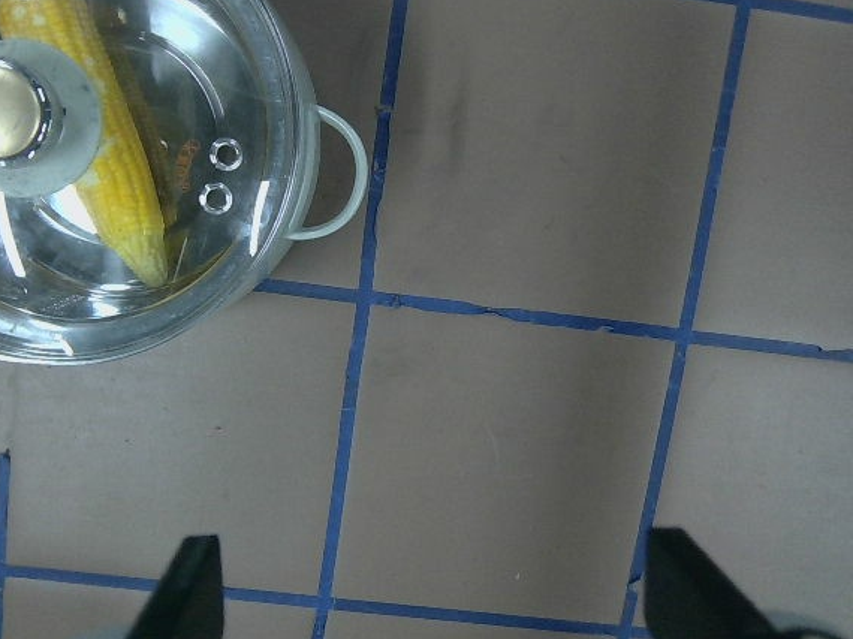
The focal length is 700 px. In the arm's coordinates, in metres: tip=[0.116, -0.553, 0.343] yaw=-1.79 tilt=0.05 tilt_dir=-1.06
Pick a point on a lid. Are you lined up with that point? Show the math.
Lid: at (96, 211)
Spot straight below the gripper: (379, 337)
Gap right in the image ≈ -0.161 m
Gap up in the image ≈ 0.090 m
Image right, in the arm's axes = (cos(yaw), sin(yaw)) = (cos(-1.79), sin(-1.79)) = (-0.217, -0.976)
Image up, in the arm's axes = (-sin(yaw), cos(yaw)) = (0.976, -0.217)
Move = gap right × image right + gap up × image up = -0.161 × (-0.217, -0.976) + 0.090 × (0.976, -0.217) = (0.123, 0.138) m
Goal = tip + move = (0.116, -0.553) + (0.123, 0.138) = (0.239, -0.415) m
Distance to move = √(0.123² + 0.138²) = 0.185 m
Lined up (within 0.02 m)? 0.185 ≥ 0.02, so no
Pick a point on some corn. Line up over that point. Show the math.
Corn: at (115, 189)
Spot straight below the gripper: (379, 337)
Gap right in the image ≈ -0.149 m
Gap up in the image ≈ 0.102 m
Image right, in the arm's axes = (cos(yaw), sin(yaw)) = (cos(-1.79), sin(-1.79)) = (-0.217, -0.976)
Image up, in the arm's axes = (-sin(yaw), cos(yaw)) = (0.976, -0.217)
Move = gap right × image right + gap up × image up = -0.149 × (-0.217, -0.976) + 0.102 × (0.976, -0.217) = (0.132, 0.123) m
Goal = tip + move = (0.116, -0.553) + (0.132, 0.123) = (0.248, -0.430) m
Distance to move = √(0.132² + 0.123²) = 0.180 m
Already lined up (within 0.02 m)? 0.180 ≥ 0.02, so no
